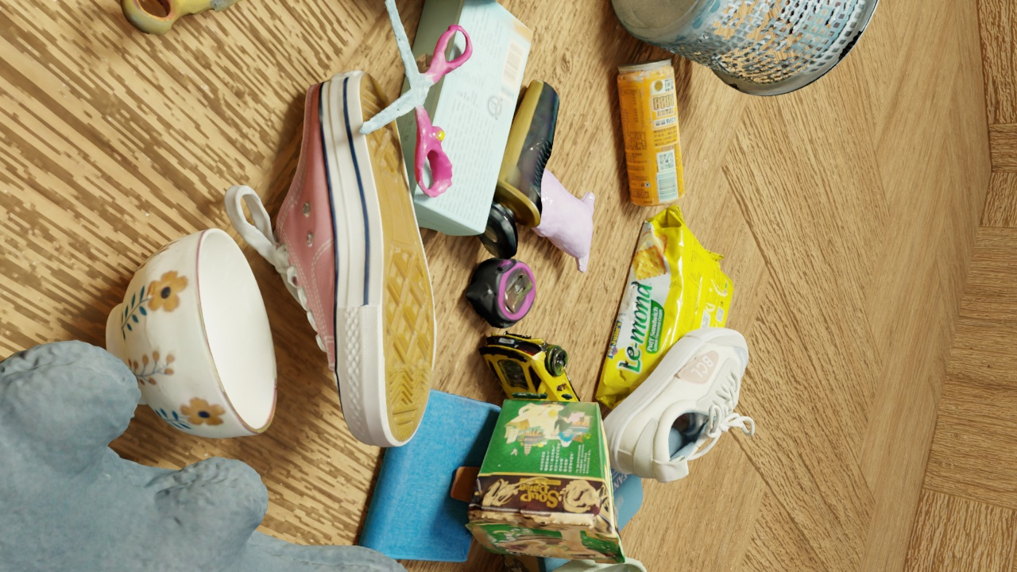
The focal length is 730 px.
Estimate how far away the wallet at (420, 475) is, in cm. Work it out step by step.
Edges: (451, 393), (409, 560)
Physical size ≈ 13.7 cm
Apparent size = √((451 - 409)² + (560 - 393)²) = 172 px
Distance from the camera = focal length × physical size / apparent size = 730 × 13.7 / 172 = 58.1 cm
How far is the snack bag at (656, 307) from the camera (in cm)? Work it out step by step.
Edges: (670, 205), (613, 407)
Physical size ≈ 23.9 cm
Apparent size = √((670 - 613)² + (407 - 205)²) = 210 px
Distance from the camera = focal length × physical size / apparent size = 730 × 23.9 / 210 = 83.1 cm
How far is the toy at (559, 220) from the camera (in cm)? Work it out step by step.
Edges: (546, 169), (586, 271)
Physical size ≈ 10.1 cm
Apparent size = √((586 - 546)² + (271 - 169)²) = 110 px
Distance from the camera = focal length × physical size / apparent size = 730 × 10.1 / 110 = 67.0 cm
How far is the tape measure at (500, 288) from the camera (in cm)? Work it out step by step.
Edges: (464, 292), (535, 292)
Physical size ≈ 6.0 cm
Apparent size = 535 - 464 = 71 px
Distance from the camera = focal length × physical size / apparent size = 730 × 6.0 / 71 = 61.7 cm
